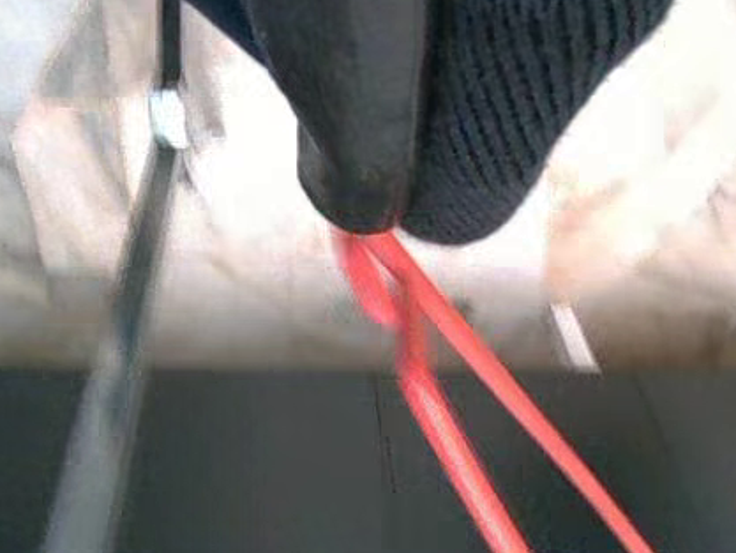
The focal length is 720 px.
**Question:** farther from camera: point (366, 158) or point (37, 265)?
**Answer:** point (37, 265)

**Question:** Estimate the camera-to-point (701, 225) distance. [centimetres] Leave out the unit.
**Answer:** 93.6

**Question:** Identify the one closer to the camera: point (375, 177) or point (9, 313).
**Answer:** point (375, 177)

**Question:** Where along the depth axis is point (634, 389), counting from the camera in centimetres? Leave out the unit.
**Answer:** 85.8

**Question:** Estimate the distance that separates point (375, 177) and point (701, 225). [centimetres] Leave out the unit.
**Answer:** 97.1

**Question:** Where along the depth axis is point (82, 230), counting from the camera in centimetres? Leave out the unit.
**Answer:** 100.5

